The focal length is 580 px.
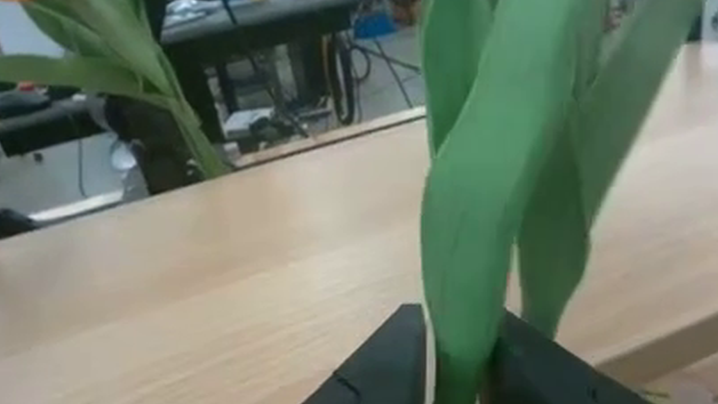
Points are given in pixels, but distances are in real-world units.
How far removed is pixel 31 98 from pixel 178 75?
272 mm

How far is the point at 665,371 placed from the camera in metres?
0.123

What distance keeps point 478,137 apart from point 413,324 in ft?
0.104

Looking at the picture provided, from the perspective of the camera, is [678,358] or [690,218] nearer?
[678,358]

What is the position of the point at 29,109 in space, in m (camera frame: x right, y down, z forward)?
(-0.584, -0.163, 1.063)

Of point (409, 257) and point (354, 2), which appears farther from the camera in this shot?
point (354, 2)

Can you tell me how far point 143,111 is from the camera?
1.901ft

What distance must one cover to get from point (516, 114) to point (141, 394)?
0.113 m

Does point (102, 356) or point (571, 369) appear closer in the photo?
point (571, 369)

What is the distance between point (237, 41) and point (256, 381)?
3.463ft

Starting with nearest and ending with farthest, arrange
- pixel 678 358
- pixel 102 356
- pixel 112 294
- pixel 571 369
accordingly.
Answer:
pixel 571 369, pixel 678 358, pixel 102 356, pixel 112 294

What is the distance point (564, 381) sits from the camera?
7.1 centimetres

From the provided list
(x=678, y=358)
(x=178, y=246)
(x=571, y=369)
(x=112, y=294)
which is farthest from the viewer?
(x=178, y=246)

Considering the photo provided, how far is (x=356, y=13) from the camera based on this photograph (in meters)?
1.162

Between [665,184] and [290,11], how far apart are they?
1026mm

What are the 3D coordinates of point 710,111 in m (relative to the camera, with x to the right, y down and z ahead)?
(0.147, -0.038, 0.232)

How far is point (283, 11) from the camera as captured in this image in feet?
3.673

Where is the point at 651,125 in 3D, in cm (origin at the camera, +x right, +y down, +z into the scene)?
(12.1, -3.2, 23.2)

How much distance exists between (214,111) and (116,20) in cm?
90.6

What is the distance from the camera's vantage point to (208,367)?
146mm

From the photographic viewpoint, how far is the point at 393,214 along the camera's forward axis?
205mm

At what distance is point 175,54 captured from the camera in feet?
3.576

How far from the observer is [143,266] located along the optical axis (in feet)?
0.685
